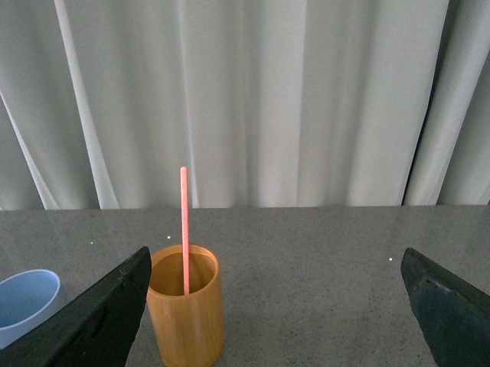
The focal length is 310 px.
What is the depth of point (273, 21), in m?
0.486
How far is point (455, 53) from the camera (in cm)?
50.2
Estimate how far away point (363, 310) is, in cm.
42.1
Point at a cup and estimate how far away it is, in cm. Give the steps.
Pixel: (187, 321)
Edges: (149, 308), (221, 304)
Size in the image = sqrt((221 - 149)^2 + (308 - 304)^2) = 72 px
Actual size ≈ 7.4 cm
Distance from the camera = focal length * actual size / size in the image = 310 * 7.4 / 72 = 31.9 cm
